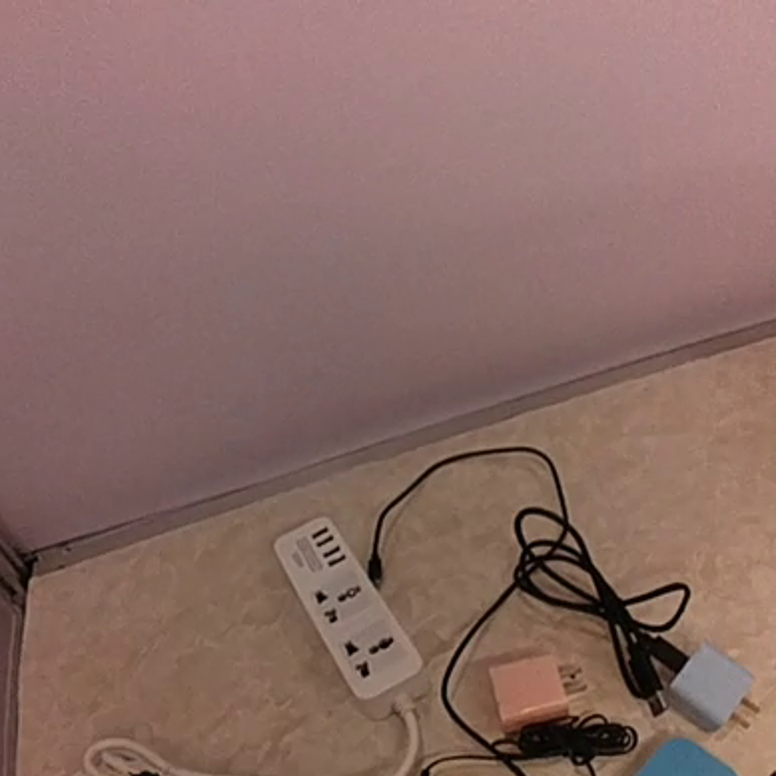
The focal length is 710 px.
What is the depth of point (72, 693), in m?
0.48
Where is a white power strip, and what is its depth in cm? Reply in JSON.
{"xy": [352, 635], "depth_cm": 45.3}
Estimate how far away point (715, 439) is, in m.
0.57
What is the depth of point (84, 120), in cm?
37.9
